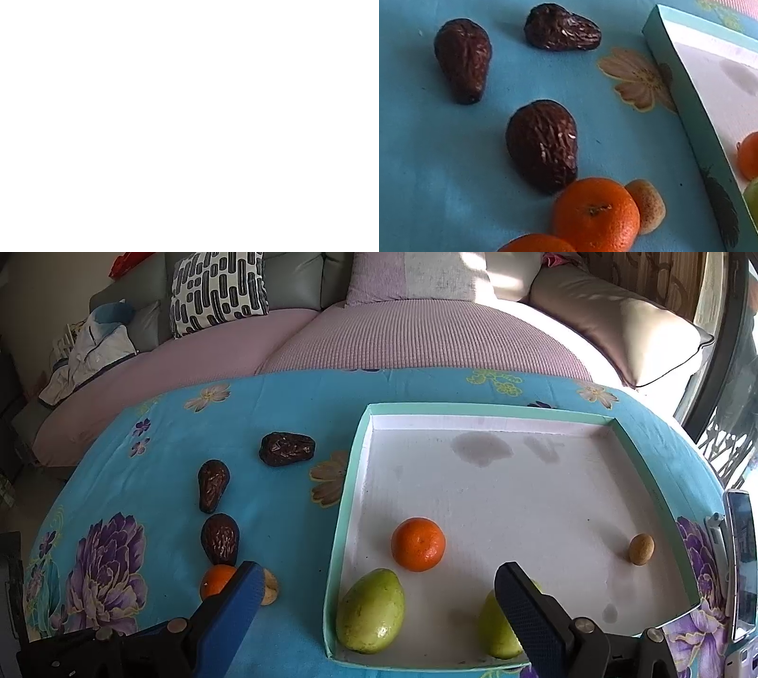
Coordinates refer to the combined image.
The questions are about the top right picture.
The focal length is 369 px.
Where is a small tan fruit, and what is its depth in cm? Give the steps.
Location: (648, 206)
Edge pixels: (640, 179), (655, 229)
Size in pixels = √((655 - 640)² + (229 - 179)²) = 52 px
True size ≈ 2.6 cm
Depth = focal length · true size / size in pixels = 369 · 2.6 / 52 = 18.4 cm
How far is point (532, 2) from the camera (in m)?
0.281
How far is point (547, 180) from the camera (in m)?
0.173
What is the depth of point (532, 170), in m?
0.173
